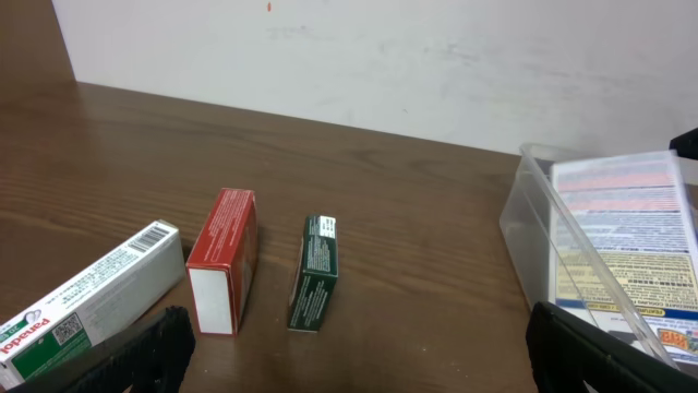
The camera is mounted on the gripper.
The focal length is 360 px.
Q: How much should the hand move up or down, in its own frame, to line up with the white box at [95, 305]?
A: down: 3.3 inches
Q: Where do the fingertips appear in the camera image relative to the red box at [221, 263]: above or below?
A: below
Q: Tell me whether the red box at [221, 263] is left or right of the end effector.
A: left
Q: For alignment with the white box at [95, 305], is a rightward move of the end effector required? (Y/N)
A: N
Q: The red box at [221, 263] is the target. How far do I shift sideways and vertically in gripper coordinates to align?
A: left: 3.2 inches / down: 2.5 inches
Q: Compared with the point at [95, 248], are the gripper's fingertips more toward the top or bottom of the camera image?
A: bottom
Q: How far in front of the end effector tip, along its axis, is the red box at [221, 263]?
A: 4.3 inches
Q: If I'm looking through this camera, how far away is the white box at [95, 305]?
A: 8.6 inches
